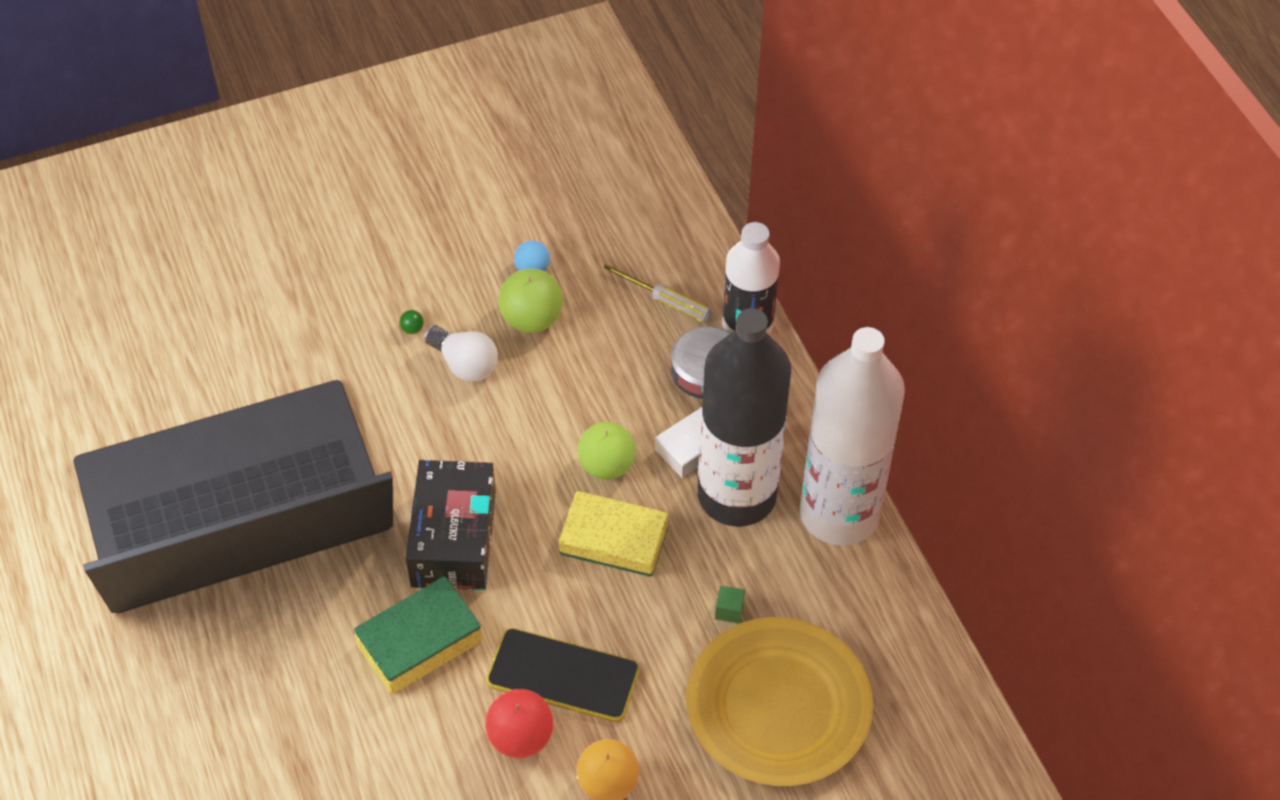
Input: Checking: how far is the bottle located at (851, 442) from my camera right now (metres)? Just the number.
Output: 1.98
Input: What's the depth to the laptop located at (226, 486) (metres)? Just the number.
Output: 2.17
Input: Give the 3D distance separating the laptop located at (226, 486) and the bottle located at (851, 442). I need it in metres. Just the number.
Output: 0.69
